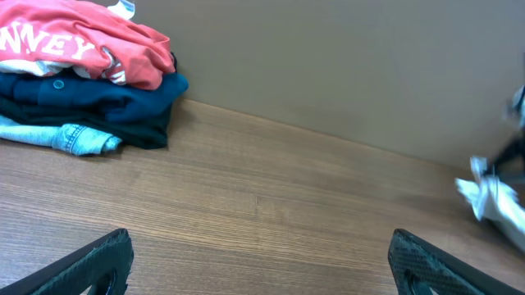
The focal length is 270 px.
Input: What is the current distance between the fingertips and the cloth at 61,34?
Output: About 41cm from the cloth at 61,34.
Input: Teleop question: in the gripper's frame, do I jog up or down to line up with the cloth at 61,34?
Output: It's up.
